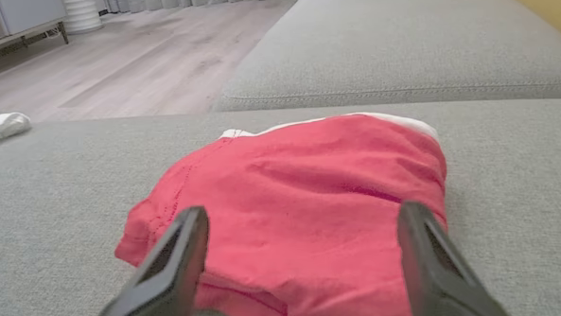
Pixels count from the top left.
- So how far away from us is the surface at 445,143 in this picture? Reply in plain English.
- The surface at 445,143 is at a depth of 35.3 cm.
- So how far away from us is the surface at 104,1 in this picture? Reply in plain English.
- The surface at 104,1 is at a depth of 411.6 cm.
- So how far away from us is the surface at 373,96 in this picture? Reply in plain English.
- The surface at 373,96 is at a depth of 62.5 cm.
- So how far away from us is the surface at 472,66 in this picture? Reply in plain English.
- The surface at 472,66 is at a depth of 61.9 cm.
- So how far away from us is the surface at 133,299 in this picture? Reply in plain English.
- The surface at 133,299 is at a depth of 8.0 cm.
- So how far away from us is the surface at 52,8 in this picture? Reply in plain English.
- The surface at 52,8 is at a depth of 296.0 cm.
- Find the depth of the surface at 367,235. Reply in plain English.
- The z-distance from the camera to the surface at 367,235 is 22.0 cm.
